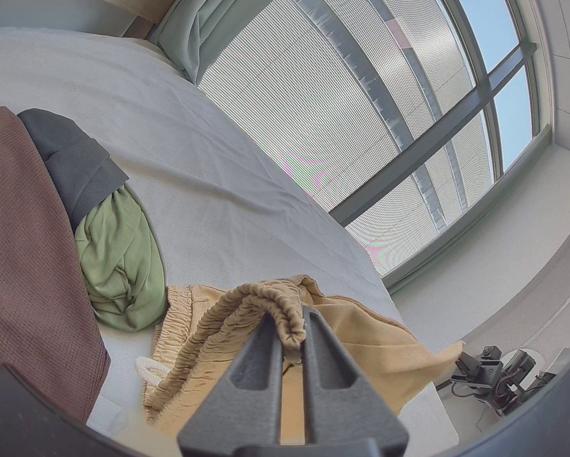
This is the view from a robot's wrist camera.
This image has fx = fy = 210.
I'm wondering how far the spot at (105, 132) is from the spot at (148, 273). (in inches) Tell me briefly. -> Somewhere around 9.6 inches.
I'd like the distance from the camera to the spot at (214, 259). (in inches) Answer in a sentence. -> That's 12.2 inches.
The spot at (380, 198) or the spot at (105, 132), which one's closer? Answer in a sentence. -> The closer one is the spot at (105, 132).
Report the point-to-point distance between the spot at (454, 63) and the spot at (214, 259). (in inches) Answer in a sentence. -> My estimate is 73.8 inches.
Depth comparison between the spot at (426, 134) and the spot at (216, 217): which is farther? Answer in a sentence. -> The spot at (426, 134) is the farther one.
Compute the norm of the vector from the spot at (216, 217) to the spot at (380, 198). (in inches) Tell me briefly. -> About 53.2 inches, straight-line.
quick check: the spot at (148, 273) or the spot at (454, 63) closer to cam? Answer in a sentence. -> The nearer one is the spot at (148, 273).
